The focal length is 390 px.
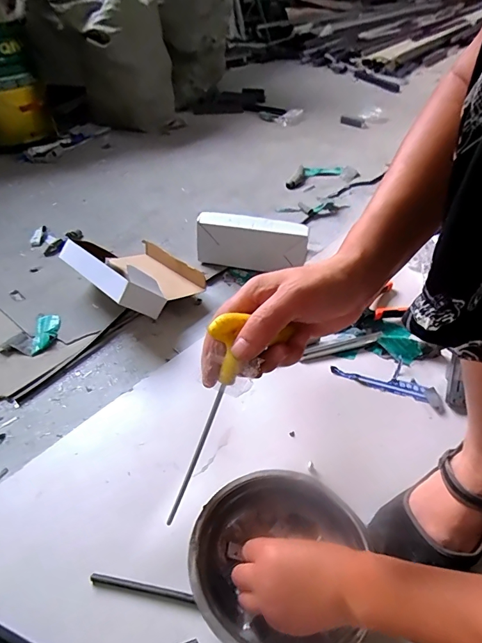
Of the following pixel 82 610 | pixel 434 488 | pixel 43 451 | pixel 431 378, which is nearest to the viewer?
pixel 82 610

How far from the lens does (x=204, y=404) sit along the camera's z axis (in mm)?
567

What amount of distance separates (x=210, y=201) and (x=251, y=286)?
90.8 centimetres

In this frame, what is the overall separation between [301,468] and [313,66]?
2.438 m

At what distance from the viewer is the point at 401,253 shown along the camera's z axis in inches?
12.92

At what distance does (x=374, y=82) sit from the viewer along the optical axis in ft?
6.992

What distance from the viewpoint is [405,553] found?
1.270ft

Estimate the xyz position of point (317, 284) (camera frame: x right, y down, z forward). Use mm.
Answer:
(53, -24, 280)

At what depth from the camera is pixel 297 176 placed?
1.236 m

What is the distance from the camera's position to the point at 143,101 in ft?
4.875

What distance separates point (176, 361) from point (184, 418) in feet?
0.405

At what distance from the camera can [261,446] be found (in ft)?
1.712

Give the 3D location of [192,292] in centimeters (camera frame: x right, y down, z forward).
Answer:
(-9.1, -5.0, 75.5)

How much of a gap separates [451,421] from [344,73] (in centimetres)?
224.5

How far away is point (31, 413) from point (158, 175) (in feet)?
2.903

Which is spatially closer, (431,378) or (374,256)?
(374,256)

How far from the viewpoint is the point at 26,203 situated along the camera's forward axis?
43.81 inches

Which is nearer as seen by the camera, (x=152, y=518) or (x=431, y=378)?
(x=152, y=518)

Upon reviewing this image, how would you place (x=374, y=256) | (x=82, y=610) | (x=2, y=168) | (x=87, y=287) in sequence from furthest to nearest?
(x=2, y=168) → (x=87, y=287) → (x=82, y=610) → (x=374, y=256)

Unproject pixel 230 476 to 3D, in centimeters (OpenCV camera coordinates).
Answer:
(-1.3, 20.4, 48.8)

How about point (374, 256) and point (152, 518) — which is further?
point (152, 518)

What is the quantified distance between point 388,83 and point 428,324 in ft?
7.349

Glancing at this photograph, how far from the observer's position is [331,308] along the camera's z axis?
0.289 meters
